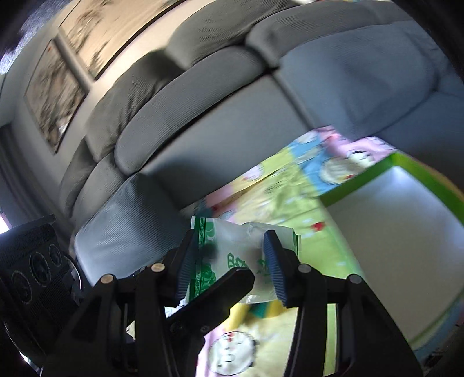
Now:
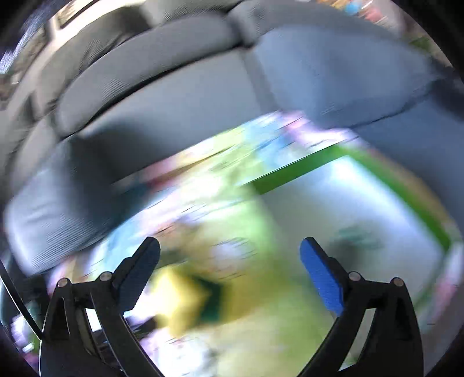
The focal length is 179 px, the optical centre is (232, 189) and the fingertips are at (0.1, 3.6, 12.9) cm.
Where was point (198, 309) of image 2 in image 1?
[246, 304]
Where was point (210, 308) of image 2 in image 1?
[258, 305]
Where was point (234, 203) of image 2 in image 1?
[288, 218]
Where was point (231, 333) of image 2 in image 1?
[273, 326]
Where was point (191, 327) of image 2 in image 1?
[241, 322]
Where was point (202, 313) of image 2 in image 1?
[249, 309]
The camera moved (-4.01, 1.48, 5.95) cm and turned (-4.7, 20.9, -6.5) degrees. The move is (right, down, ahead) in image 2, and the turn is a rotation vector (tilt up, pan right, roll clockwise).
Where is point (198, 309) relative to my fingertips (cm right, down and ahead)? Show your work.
Same point in image 1: (246, 304)
Lens distortion: too large to triangulate
Depth ≈ 16.8 cm
Right of the camera ≈ -3.9 cm
Down from the camera ≈ 13.8 cm
Offset = (right, down, depth) - fingertips = (-3.9, 13.8, 16.8) - (0.1, 3.6, 12.9) = (-4.0, 10.2, 3.9) cm
Between the fingers? no
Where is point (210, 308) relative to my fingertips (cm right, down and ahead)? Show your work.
Same point in image 1: (258, 305)
Lens distortion: too large to triangulate
Depth ≈ 17.7 cm
Right of the camera ≈ -2.6 cm
Down from the camera ≈ 14.3 cm
Offset = (right, down, depth) - fingertips = (-2.6, 14.3, 17.7) - (0.1, 3.6, 12.9) = (-2.7, 10.7, 4.8) cm
Between the fingers? no
